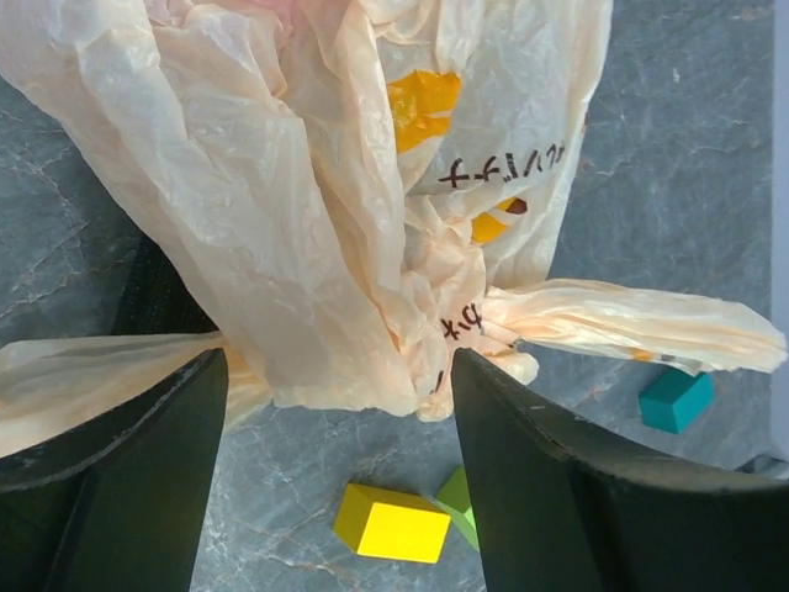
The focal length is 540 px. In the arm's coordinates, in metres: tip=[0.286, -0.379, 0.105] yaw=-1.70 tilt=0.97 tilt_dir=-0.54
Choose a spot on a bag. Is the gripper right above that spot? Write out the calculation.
Bag: at (328, 141)
Spot straight below the gripper: (339, 364)
Error right in the image ≈ -0.012 m
Error up in the image ≈ 0.057 m
Image right, in the arm's axes = (cos(yaw), sin(yaw)) = (cos(-1.70), sin(-1.70)) = (-0.129, -0.992)
Image up, in the arm's axes = (-sin(yaw), cos(yaw)) = (0.992, -0.129)
Move = error right * image right + error up * image up = -0.012 * (-0.129, -0.992) + 0.057 * (0.992, -0.129) = (0.058, 0.005) m
New position = tip + move = (0.286, -0.379) + (0.058, 0.005) = (0.344, -0.374) m
Length of the move = sqrt(0.058^2 + 0.005^2) = 0.058 m
Lined up (within 0.02 m)? 0.058 >= 0.02, so no
